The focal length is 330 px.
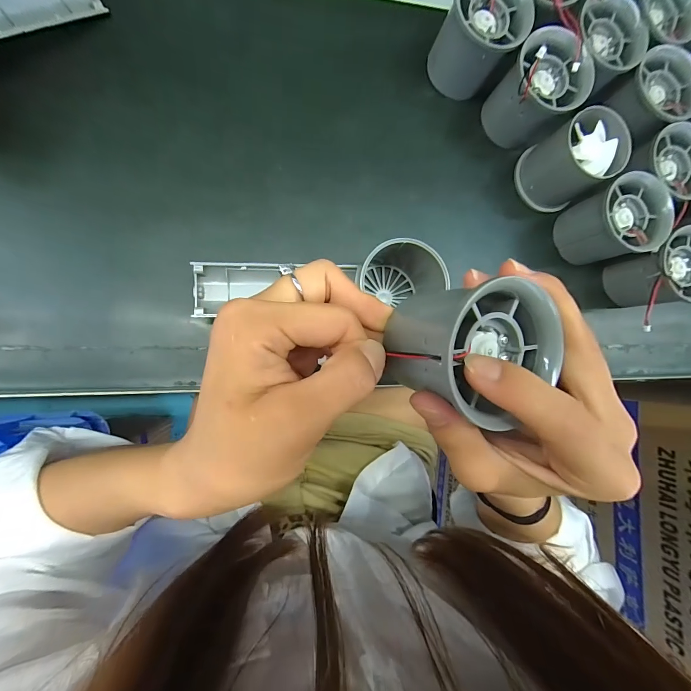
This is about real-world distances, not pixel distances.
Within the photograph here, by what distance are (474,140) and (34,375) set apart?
35.9 cm

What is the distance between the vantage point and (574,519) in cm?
26.1

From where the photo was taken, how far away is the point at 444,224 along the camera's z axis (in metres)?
0.264

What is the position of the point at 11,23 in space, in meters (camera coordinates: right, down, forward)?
(-0.199, -0.192, 0.199)

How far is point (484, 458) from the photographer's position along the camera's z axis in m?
0.139

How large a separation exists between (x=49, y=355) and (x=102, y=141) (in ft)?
0.482

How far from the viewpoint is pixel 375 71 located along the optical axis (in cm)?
25.3

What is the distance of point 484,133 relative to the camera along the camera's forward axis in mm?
273

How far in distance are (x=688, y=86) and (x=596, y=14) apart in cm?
8.6

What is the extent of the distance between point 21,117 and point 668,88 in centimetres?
44.9

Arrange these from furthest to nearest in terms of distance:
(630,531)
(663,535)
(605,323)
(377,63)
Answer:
(630,531) → (663,535) → (605,323) → (377,63)

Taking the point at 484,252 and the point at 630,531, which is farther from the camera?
the point at 630,531

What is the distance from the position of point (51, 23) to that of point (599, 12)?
1.200 feet

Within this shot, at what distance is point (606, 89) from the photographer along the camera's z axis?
256mm

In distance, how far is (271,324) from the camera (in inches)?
4.58

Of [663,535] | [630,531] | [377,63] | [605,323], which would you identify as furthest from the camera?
[630,531]

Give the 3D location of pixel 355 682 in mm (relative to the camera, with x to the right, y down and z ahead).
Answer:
(4, 151, 149)

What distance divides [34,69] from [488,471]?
345 millimetres

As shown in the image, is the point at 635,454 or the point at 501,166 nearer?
the point at 501,166

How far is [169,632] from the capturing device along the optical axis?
0.134m

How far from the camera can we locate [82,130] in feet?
0.727

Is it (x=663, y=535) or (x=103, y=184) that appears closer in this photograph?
(x=103, y=184)

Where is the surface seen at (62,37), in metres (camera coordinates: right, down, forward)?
(-0.179, -0.194, 0.211)
